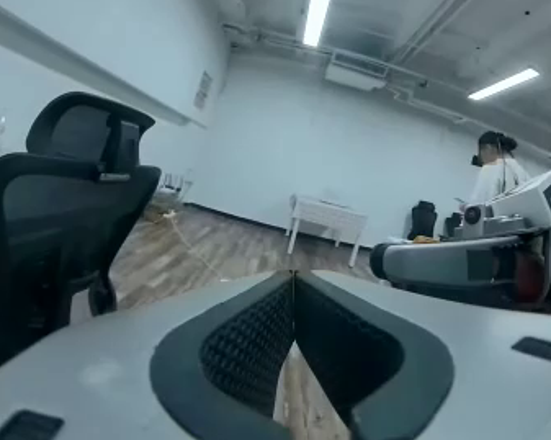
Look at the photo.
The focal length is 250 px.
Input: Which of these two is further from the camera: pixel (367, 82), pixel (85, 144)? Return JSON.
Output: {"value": "pixel (367, 82)"}
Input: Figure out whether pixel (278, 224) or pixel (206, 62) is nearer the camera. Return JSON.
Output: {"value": "pixel (206, 62)"}
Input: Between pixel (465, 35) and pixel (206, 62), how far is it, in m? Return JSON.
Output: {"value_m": 3.67}
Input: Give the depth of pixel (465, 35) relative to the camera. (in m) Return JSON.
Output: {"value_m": 2.13}
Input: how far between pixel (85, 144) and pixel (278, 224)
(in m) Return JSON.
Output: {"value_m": 3.80}
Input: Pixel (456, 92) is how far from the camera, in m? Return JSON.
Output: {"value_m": 3.19}
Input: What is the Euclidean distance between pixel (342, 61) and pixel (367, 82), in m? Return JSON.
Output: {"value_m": 0.53}
